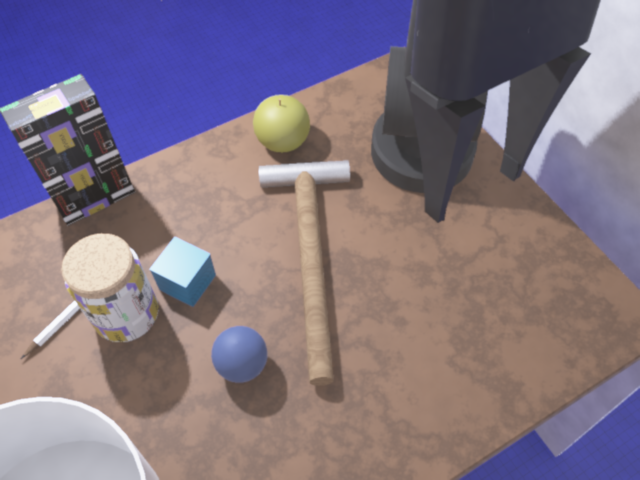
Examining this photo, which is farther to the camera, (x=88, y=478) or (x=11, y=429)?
(x=88, y=478)

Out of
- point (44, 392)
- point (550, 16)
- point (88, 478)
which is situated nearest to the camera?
point (550, 16)

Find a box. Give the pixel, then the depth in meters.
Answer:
[70,148], 0.700 meters

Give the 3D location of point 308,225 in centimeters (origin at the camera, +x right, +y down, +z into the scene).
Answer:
(-1.3, -1.7, 75.3)

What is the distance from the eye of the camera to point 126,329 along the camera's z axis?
2.220 ft

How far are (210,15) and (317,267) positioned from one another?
1450mm

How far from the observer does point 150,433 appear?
25.66 inches

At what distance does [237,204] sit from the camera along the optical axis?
0.80m

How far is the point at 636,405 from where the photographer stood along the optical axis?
1313 millimetres

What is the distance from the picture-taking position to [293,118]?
0.80 m

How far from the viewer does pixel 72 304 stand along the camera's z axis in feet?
2.35

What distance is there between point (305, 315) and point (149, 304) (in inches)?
6.46

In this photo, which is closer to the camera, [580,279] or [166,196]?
[580,279]

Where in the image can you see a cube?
[183,271]

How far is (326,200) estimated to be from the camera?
803mm

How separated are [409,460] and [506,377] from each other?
0.446 ft

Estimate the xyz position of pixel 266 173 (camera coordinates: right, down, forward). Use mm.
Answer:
(-65, -81, 794)

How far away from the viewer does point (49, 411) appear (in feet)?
1.88

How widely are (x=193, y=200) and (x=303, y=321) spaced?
213 millimetres
